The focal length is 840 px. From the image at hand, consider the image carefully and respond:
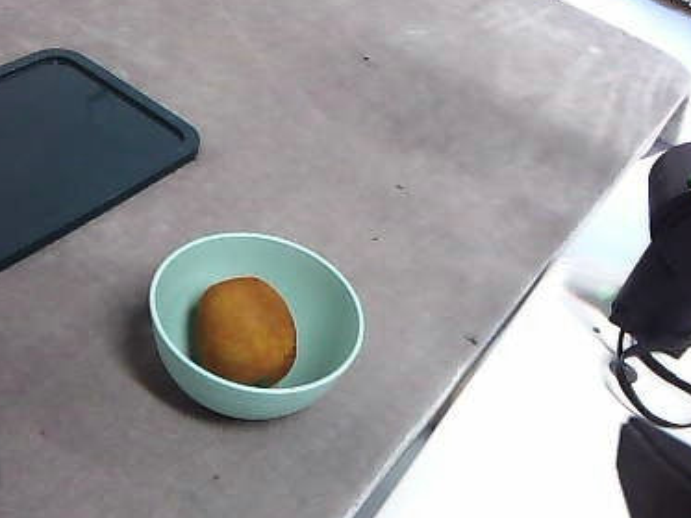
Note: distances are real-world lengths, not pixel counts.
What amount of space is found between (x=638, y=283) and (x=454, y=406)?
0.171 meters

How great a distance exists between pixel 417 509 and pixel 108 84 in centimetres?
41.2

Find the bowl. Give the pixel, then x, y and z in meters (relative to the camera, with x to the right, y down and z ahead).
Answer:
[330,302], at (-0.009, 0.026, 0.499)

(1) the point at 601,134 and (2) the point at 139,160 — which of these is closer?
(2) the point at 139,160

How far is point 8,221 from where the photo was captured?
0.530 m

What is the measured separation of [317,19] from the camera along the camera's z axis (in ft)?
2.802

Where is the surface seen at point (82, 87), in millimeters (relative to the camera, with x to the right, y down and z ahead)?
(-208, -136, 655)

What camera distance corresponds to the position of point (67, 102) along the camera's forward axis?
2.086 ft

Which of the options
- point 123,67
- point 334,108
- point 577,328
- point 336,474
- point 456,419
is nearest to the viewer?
point 336,474

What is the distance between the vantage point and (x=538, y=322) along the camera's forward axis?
1.963 feet

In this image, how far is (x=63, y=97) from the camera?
2.101 feet

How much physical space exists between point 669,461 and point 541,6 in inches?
39.31

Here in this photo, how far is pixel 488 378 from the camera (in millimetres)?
547

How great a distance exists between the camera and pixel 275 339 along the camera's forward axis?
0.472 meters

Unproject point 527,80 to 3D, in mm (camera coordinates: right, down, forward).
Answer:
(187, -185, 875)

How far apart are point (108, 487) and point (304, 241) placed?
0.239 m

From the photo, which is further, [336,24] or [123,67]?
[336,24]

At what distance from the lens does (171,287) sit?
0.481m
